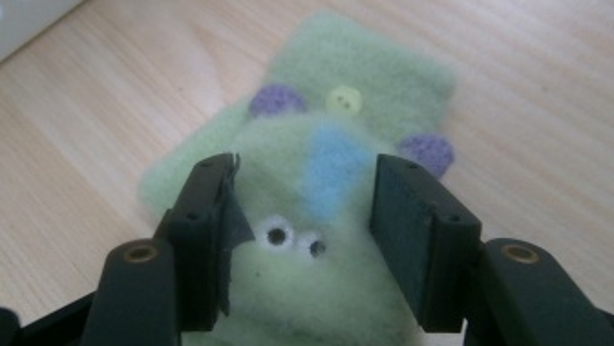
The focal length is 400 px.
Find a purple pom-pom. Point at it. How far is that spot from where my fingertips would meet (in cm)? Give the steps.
Where the fingertips would meet: pixel (299, 182), depth: about 11.2 cm
Purple pom-pom: pixel (278, 99), depth: about 11.7 cm
Forward = object depth - fingertip depth = 11.7 - 11.2 = 0.5 cm
Right of the fingertips: about -0.6 cm
Down from the fingertips: about -2.4 cm
Distance = sqrt(forward^2 + right^2 + down^2) = sqrt(0.5^2 + (-0.6)^2 + (-2.4)^2) = 2.5 cm
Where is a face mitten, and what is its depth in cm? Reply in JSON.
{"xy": [348, 103], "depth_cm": 12.6}
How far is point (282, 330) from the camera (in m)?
0.088
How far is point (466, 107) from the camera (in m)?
0.140
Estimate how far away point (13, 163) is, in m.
0.141
